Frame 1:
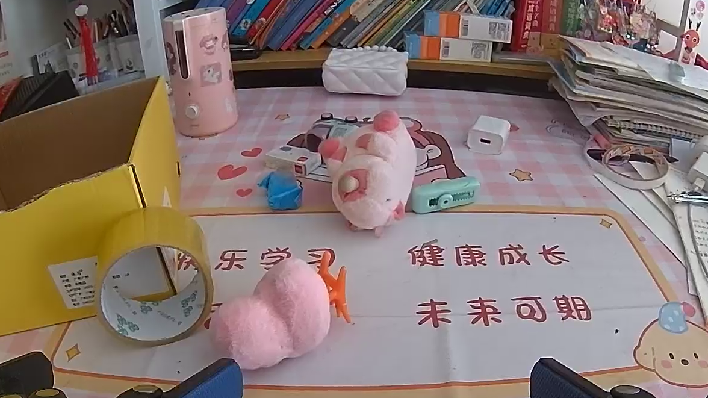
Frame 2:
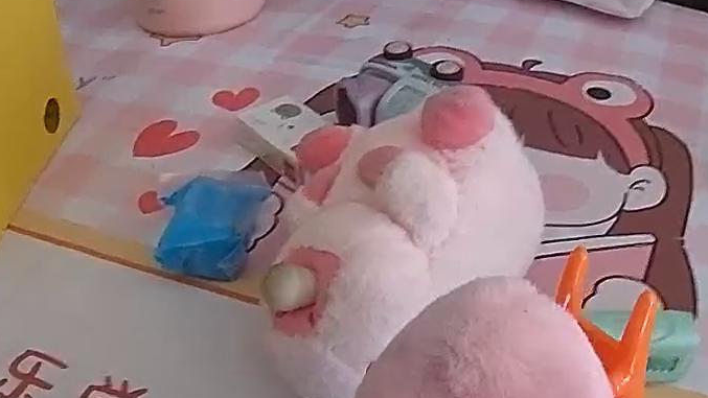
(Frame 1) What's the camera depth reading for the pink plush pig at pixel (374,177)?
The pink plush pig at pixel (374,177) sits 0.351 m from the camera.
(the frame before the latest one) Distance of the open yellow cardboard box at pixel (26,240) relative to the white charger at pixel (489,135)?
The real-world distance between the white charger at pixel (489,135) and the open yellow cardboard box at pixel (26,240) is approximately 0.470 m.
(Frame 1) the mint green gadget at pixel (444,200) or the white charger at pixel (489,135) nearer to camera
Between the mint green gadget at pixel (444,200) and the white charger at pixel (489,135), the one closer to the camera is the mint green gadget.
